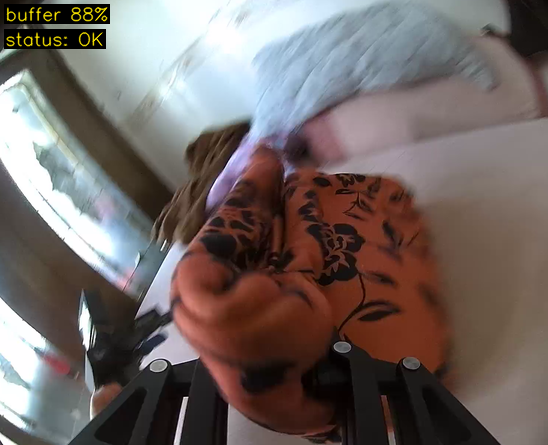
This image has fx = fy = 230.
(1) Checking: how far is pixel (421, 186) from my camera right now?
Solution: Roughly 32.8 cm.
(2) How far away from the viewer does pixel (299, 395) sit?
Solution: Roughly 5.8 cm.
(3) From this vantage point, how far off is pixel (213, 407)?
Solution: Roughly 4.5 cm.
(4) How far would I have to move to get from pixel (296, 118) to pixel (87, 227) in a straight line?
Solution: Roughly 92.8 cm.
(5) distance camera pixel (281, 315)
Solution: Roughly 6.4 cm.
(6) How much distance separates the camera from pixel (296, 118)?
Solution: Roughly 52.2 cm.
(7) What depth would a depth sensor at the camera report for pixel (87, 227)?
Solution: Roughly 74.0 cm.
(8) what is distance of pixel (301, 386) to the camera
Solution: Roughly 6.0 cm.
